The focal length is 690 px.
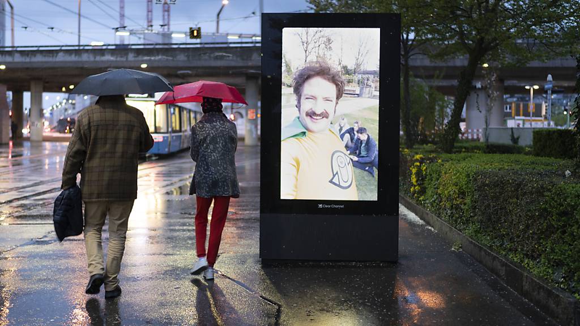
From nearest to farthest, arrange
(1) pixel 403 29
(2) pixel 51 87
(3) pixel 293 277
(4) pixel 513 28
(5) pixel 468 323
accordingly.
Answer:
(5) pixel 468 323
(3) pixel 293 277
(4) pixel 513 28
(1) pixel 403 29
(2) pixel 51 87

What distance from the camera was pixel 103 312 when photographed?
5.60 m

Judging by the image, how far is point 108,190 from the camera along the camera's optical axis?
606 centimetres

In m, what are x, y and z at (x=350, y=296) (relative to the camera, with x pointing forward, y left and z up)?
(6.20, -0.54, -1.20)

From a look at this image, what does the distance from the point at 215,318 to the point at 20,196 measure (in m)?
10.9

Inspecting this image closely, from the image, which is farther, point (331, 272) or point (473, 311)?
point (331, 272)

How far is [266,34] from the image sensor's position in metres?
7.30

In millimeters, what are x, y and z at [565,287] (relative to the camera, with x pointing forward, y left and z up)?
(5508, -2200, -997)

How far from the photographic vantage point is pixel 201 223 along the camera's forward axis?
22.9 ft

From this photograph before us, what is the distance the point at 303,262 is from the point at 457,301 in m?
2.13

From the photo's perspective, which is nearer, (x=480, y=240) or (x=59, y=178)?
(x=480, y=240)

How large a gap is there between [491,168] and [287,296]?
3.56 metres

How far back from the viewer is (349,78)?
738 centimetres

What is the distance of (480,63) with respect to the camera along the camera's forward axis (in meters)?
19.6

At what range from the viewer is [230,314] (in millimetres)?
5547

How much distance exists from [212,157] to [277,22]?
5.47ft

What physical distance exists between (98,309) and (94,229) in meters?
0.82

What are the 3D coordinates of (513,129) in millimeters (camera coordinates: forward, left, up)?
(30078, -9743, 1445)

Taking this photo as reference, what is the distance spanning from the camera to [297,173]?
743 centimetres

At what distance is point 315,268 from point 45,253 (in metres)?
3.21

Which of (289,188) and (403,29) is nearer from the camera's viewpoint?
(289,188)

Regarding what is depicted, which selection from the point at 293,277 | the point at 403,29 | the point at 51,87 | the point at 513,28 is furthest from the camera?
the point at 51,87

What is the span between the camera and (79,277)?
22.5 ft
